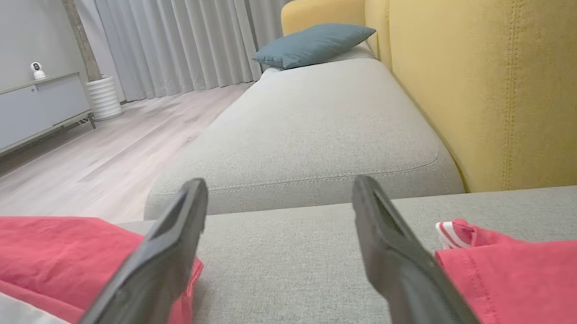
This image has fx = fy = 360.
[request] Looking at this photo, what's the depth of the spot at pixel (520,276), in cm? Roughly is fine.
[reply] 20cm
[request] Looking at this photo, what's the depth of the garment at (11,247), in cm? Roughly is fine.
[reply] 21cm
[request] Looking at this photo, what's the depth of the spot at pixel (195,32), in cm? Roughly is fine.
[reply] 369cm
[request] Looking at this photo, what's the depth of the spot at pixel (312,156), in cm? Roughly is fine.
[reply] 62cm
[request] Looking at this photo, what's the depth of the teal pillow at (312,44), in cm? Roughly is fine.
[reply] 164cm
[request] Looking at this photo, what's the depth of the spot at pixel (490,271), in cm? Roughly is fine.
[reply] 21cm
